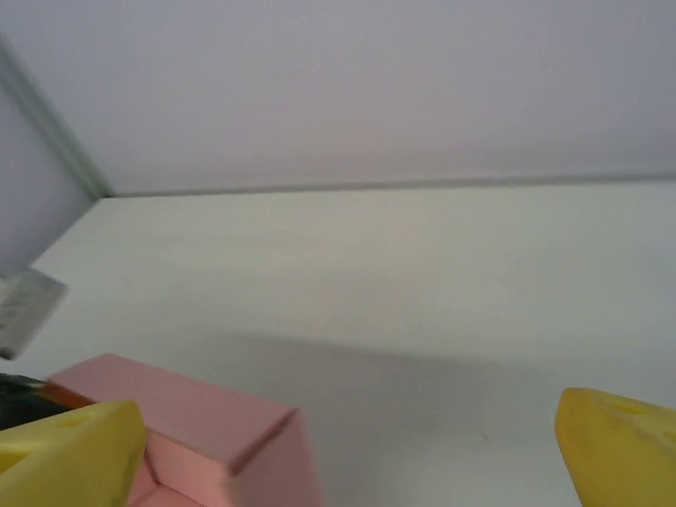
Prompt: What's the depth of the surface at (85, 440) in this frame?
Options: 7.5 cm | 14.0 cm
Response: 7.5 cm

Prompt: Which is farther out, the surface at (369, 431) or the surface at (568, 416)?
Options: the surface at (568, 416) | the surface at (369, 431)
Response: the surface at (369, 431)

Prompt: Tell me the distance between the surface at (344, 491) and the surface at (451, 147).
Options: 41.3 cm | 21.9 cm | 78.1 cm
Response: 41.3 cm

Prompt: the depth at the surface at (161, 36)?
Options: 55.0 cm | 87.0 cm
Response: 55.0 cm

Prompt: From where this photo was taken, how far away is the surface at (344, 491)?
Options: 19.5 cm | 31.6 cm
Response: 31.6 cm

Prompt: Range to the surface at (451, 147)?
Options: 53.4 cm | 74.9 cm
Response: 53.4 cm

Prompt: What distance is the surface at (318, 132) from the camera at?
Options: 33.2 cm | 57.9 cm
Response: 57.9 cm

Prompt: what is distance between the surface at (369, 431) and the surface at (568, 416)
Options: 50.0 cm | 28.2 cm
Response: 28.2 cm

